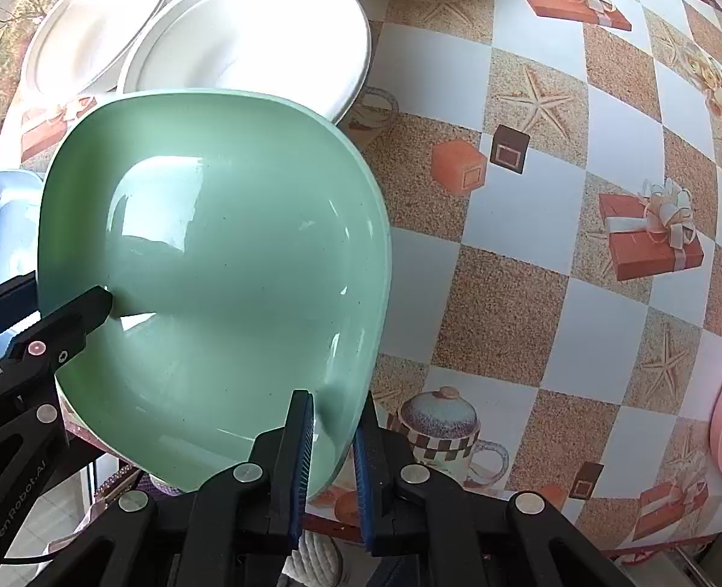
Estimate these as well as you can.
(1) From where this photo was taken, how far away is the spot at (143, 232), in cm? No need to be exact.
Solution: 11 cm
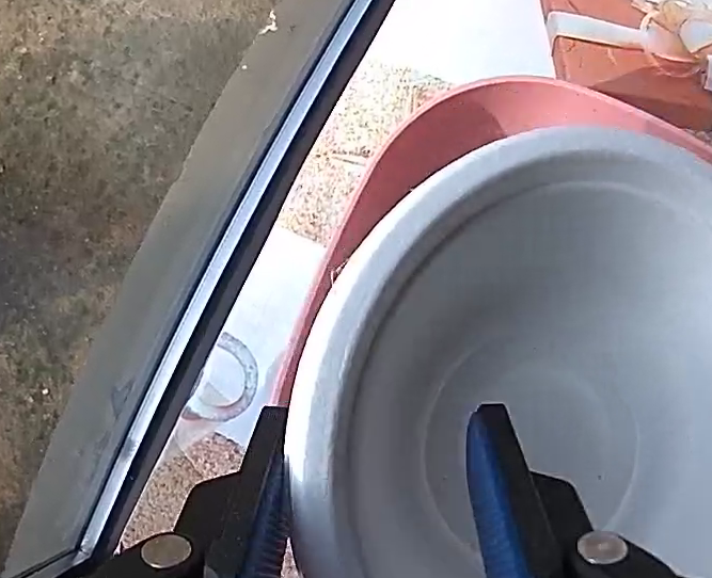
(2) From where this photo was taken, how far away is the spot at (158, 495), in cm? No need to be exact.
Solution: 19 cm
